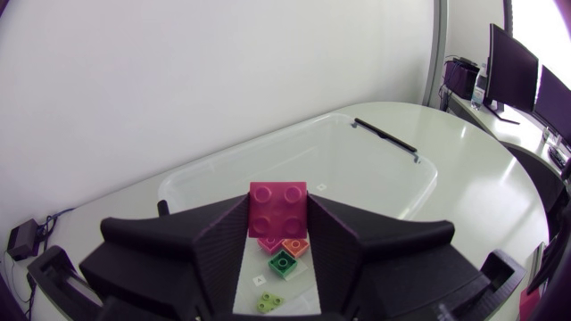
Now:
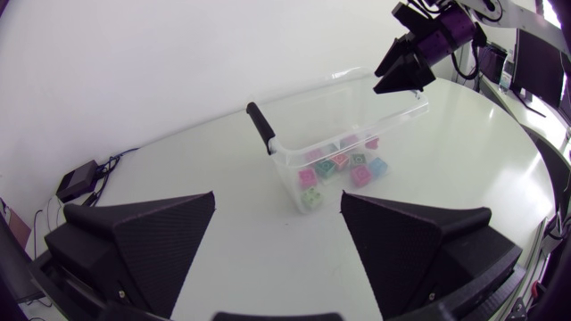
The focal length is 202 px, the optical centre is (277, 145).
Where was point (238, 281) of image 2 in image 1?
out of view
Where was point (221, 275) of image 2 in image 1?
out of view
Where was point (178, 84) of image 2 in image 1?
[103, 136]
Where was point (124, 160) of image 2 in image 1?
[61, 222]
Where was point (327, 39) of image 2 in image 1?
[282, 71]
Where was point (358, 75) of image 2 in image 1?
[325, 124]
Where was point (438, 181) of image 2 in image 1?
hidden
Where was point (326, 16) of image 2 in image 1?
[281, 41]
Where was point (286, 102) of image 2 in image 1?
[221, 184]
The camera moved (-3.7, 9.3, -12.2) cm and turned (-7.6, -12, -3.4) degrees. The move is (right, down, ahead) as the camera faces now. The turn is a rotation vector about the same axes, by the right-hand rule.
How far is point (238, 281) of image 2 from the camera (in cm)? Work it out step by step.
Same point in image 1: out of view, so can't triangulate
Estimated depth ≈ 27.0 cm
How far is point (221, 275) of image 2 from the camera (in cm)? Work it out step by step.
Same point in image 1: out of view, so can't triangulate
Estimated depth ≈ 27.9 cm
